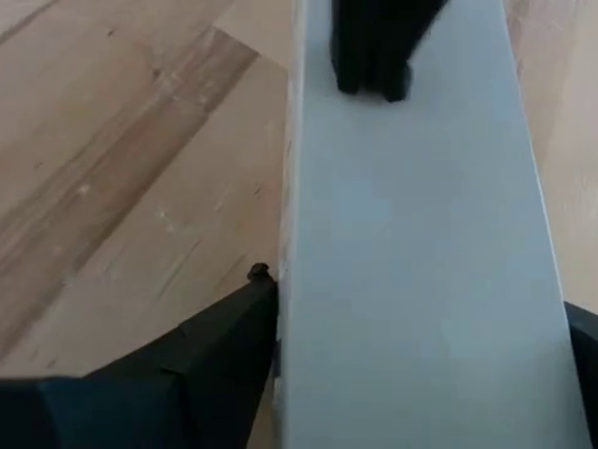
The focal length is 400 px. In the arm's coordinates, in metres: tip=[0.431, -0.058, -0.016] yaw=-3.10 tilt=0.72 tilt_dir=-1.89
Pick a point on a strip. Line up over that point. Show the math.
Strip: pixel (414, 250)
Going straight down, the gripper lands at: (391, 299)
Gap right in the picture ≈ -0.010 m (measured parallel to the ground, though from here the point appears right of the landing spot)
Gap up in the picture ≈ 0.003 m
Picture right, in the arm's axes = (cos(yaw), sin(yaw)) = (cos(-3.10), sin(-3.10)) = (-0.999, -0.042)
Picture up, in the arm's axes = (-sin(yaw), cos(yaw)) = (0.042, -0.999)
Move = gap right × picture right + gap up × picture up = -0.010 × (-0.999, -0.042) + 0.003 × (0.042, -0.999) = (0.010, -0.003) m
Goal = tip + move = (0.431, -0.058) + (0.010, -0.003) = (0.441, -0.061) m
Length of the move = √(0.010² + (-0.003)²) = 0.010 m
Already lined up (within 0.02 m)? 0.010 < 0.02, so yes
